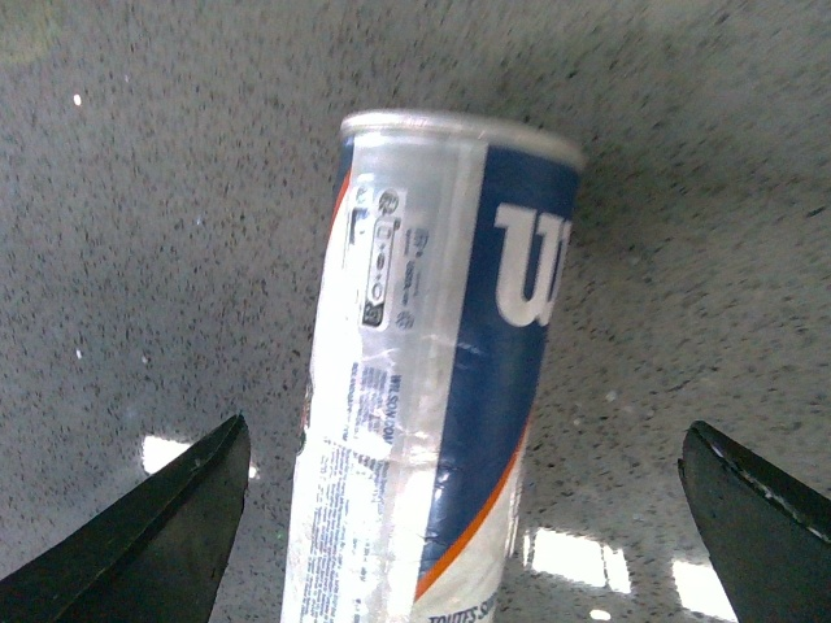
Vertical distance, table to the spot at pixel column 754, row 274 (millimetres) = 0
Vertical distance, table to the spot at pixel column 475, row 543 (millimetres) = 62
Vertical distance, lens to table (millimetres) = 197
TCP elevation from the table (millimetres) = 101
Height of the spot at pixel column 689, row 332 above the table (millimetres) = 0
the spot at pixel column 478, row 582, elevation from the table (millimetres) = 58
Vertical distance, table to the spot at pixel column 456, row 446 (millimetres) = 69
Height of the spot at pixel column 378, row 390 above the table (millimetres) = 74
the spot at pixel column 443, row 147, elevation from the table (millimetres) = 71
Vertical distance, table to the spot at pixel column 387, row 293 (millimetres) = 73
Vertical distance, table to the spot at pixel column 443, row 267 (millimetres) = 72
